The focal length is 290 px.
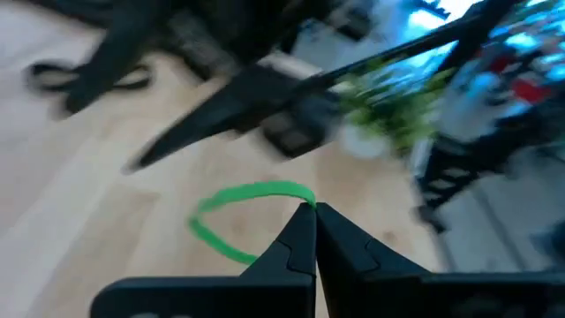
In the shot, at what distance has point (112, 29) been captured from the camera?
0.131 metres

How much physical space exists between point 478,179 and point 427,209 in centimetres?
29.9

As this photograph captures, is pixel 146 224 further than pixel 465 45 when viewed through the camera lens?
No

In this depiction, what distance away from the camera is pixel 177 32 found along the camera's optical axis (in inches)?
6.53

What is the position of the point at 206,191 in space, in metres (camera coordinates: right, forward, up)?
(-0.088, 0.320, -0.033)

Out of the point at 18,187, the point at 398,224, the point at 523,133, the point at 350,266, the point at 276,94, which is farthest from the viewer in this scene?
the point at 523,133

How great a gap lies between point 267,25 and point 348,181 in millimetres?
301

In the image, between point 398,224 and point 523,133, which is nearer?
point 398,224

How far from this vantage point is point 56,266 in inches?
8.66

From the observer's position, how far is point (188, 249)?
267 mm

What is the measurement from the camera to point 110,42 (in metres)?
0.129

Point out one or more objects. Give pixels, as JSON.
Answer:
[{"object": "green band", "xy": [252, 194]}]

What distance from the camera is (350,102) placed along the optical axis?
420mm

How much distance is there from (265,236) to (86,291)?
160 millimetres

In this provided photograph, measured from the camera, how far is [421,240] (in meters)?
0.395

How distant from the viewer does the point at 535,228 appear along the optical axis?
2.225 meters

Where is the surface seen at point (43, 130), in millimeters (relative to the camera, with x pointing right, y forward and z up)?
(-254, 298, 33)

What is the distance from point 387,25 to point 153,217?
97.2 centimetres
